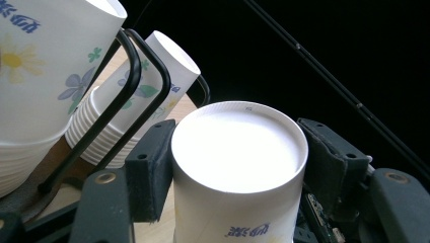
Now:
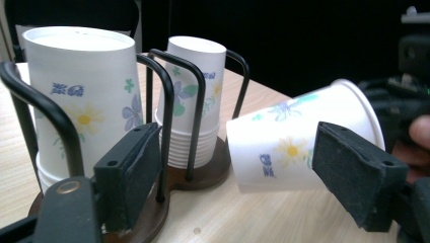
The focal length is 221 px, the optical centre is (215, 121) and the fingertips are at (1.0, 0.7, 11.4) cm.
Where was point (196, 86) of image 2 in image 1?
[156, 91]
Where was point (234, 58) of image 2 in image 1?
[202, 85]
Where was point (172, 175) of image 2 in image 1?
[77, 168]
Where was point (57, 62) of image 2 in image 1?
out of view
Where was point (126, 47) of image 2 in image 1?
[115, 15]
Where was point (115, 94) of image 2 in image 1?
[73, 55]
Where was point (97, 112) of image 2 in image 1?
[36, 62]
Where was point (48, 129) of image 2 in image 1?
out of view
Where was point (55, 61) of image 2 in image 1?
out of view
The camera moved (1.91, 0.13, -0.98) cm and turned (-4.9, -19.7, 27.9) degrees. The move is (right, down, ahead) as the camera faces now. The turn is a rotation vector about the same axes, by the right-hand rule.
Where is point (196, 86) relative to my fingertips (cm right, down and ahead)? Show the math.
In image 1: (156, 91)
Lens distortion: small
Corrected for the turn = (156, 91) rotated by (4.9, 19.7, -27.9) degrees = (219, 86)
Parallax in x = 219 − 196 = 23 px
Pixels from centre = 219 − 215 = 4 px
Depth = (focal length × move right − pixels from centre × move ahead) ÷ parallax = (221 × 1.91 − 4 × (-0.98)) ÷ 23 = (422.11 − (-3.92)) ÷ 23 = 426.03 ÷ 23 = 18.5 cm
Right of the camera = (x − centre x) × depth ÷ focal length = (196 − 215) × 18.5 ÷ 221 = -1.6 cm
Down from the camera = (y − centre y) × depth ÷ focal length = (86 − 121) × 18.5 ÷ 221 = -2.9 cm
Offset = (right, down, depth) − fingertips = (-1.6, -2.9, 18.5) − (1.0, 0.7, 11.4) = (-2.6, -3.6, 7.1) cm
Between the fingers? no
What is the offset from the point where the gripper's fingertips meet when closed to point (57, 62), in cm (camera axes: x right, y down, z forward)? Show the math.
In image 1: out of view, so can't triangulate
Depth ≈ 10.4 cm
Right of the camera = (x − centre x) × depth ÷ focal length = (57 − 215) × 10.4 ÷ 221 = -7.4 cm
Down from the camera = (y − centre y) × depth ÷ focal length = (62 − 121) × 10.4 ÷ 221 = -2.8 cm
Offset = (right, down, depth) − fingertips = (-7.4, -2.8, 10.4) − (1.0, 0.7, 11.4) = (-8.4, -3.5, -1.0) cm
Between the fingers? no
